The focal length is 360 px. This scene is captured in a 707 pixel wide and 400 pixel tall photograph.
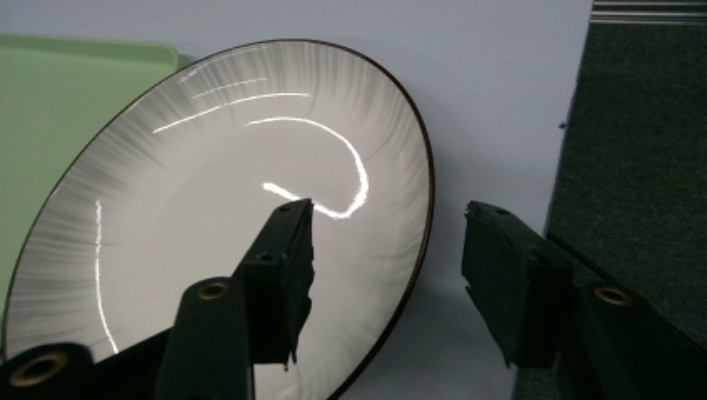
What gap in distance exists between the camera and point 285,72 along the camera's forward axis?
0.184 metres

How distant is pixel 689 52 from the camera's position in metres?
0.837

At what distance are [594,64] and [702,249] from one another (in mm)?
488

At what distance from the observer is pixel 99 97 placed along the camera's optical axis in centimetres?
25.5

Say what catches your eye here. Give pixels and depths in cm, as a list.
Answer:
- plate (207, 219): 17.8 cm

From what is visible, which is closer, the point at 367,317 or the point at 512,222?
the point at 512,222

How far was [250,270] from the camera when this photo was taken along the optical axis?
0.069 m

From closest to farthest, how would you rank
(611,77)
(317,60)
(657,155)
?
(317,60)
(657,155)
(611,77)

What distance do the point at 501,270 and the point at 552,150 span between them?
0.309ft

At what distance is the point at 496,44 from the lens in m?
0.182

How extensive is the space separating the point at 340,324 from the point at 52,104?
0.284 metres

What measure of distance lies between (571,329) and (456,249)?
76 millimetres

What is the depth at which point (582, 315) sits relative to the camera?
0.204 feet

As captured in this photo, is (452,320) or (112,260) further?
(112,260)

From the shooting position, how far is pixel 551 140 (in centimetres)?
15.1

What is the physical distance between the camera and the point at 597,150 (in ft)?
2.611

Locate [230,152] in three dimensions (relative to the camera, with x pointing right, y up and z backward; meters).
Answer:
(-0.065, 0.025, -0.194)

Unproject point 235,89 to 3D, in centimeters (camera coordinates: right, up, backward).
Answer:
(-6.2, 5.9, -19.3)
